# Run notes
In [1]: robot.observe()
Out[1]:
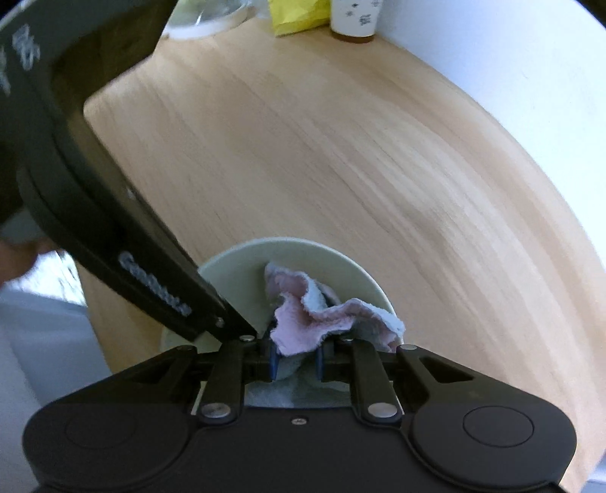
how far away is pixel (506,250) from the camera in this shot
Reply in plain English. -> Around 24.8 cm.
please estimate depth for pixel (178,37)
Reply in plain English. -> Looks like 36.9 cm.
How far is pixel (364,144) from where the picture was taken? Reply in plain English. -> It's about 28.4 cm away.
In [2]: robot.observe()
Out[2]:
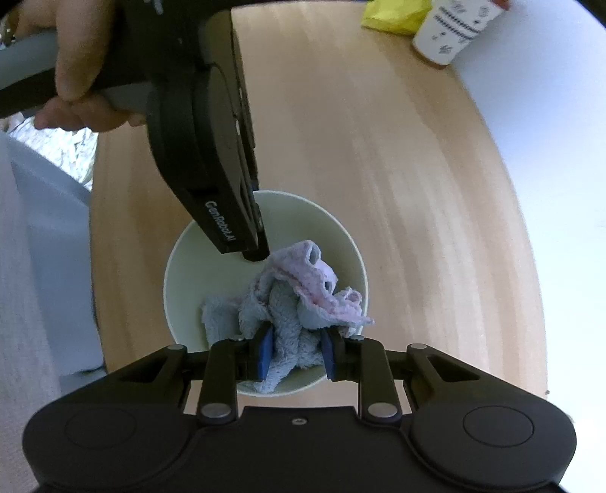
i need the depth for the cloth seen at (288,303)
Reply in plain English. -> Looks like 12.3 cm.
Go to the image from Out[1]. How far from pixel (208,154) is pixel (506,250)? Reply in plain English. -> It comes to 34.2 cm.
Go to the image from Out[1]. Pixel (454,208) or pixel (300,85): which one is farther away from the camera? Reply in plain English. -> Pixel (300,85) sits farther back.
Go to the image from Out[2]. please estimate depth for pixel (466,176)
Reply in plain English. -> It's roughly 39.6 cm from the lens.
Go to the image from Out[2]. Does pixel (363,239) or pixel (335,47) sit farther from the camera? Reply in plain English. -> Pixel (335,47) sits farther back.
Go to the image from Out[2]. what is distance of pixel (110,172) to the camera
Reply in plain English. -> Estimated at 28.5 cm.
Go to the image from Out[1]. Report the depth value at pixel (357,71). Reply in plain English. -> Maybe 33.0 cm.
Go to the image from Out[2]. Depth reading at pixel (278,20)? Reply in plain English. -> About 38.5 cm.
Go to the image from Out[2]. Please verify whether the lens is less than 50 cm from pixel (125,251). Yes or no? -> yes
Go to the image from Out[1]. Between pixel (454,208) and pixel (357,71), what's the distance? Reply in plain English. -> My estimate is 24.1 cm.
